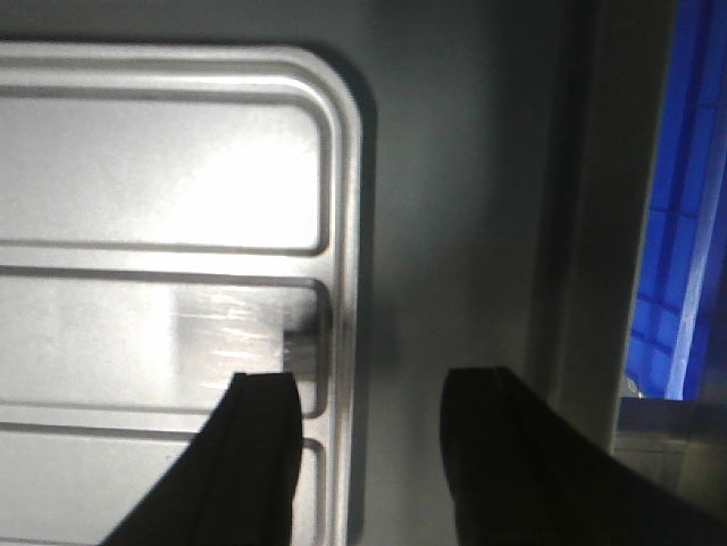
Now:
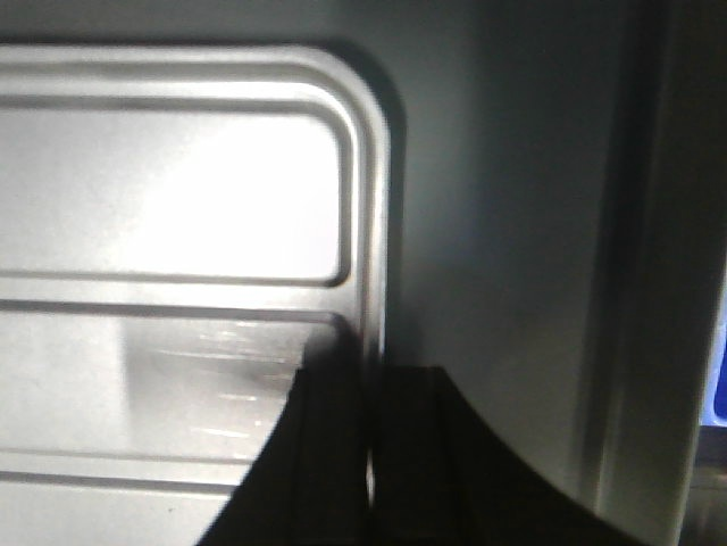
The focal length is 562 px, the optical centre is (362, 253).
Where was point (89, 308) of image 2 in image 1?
[100, 274]
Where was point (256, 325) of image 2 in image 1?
[246, 290]
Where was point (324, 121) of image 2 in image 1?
[306, 111]
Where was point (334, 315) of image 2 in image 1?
[314, 281]
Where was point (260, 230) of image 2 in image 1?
[251, 205]
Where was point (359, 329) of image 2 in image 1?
[336, 293]
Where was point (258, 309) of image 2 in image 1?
[249, 275]
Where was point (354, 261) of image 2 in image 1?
[332, 233]
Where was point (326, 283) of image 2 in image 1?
[308, 253]
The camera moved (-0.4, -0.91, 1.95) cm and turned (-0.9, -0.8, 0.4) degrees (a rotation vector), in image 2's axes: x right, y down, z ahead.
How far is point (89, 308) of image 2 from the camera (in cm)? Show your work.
Same point in image 1: (100, 274)
Lens distortion: small
Corrected for the turn = (100, 274) rotated by (0.9, 0.8, -0.4) degrees = (110, 267)
Shift in y = 267 - 308 = -41 px
Pixels from centre = 267 - 253 = 14 px
Depth = (focal length * move down - pixels from centre * move ahead) / shift = (562 * (-0.91) - 14 * 1.95) / (-41) = (-511.42 - 27.3) / (-41) = -538.72 / (-41) = 13.1 cm
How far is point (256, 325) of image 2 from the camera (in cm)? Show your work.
Same point in image 1: (246, 290)
Lens distortion: small
Corrected for the turn = (246, 290) rotated by (0.9, 0.8, -0.4) degrees = (254, 282)
Shift in y = 282 - 325 = -43 px
Pixels from centre = 282 - 253 = 29 px
Depth = (focal length * move down - pixels from centre * move ahead) / shift = (562 * (-0.91) - 29 * 1.95) / (-43) = (-511.42 - 56.55) / (-43) = -567.97 / (-43) = 13.2 cm
